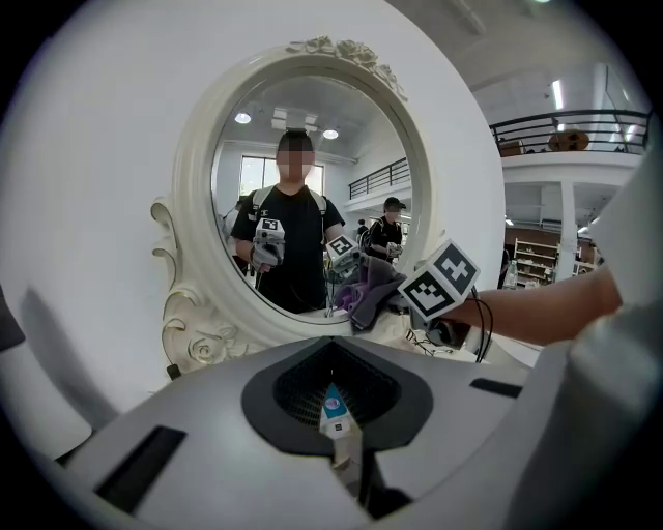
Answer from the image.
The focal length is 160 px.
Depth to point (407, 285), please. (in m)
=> About 0.193 metres.
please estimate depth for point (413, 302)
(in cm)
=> It's 19.4 centimetres away.
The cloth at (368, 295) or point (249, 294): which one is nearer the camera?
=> Pretty sure it's point (249, 294).
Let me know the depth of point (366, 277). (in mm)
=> It's 320 millimetres away.
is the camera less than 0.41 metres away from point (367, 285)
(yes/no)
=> yes
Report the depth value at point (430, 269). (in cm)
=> Around 16.1 centimetres.
